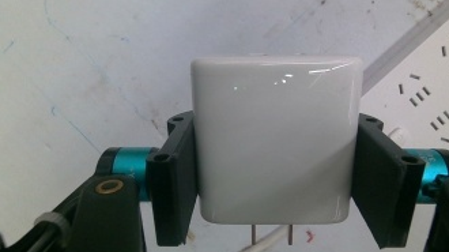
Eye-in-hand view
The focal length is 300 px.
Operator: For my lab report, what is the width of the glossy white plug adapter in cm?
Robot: 5.0cm
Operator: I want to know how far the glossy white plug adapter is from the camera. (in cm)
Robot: 8.9cm
